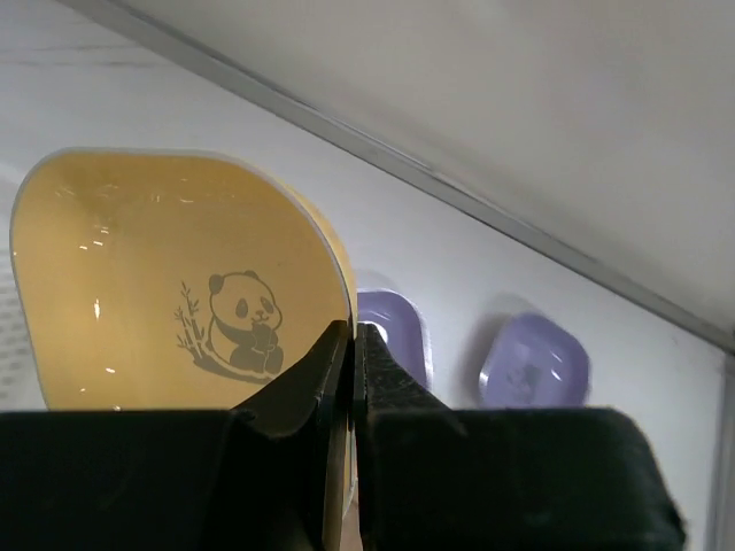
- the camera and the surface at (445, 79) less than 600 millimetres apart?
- yes
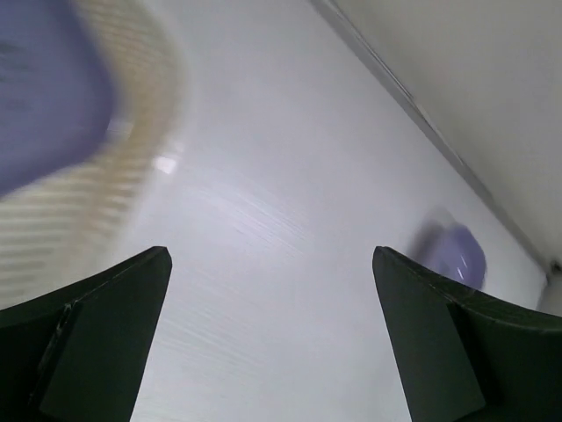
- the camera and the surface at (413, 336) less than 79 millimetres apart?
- no
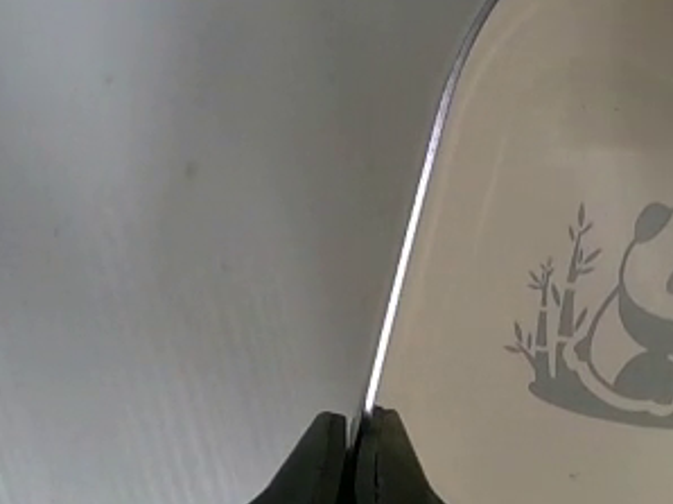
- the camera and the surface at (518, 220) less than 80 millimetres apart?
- no
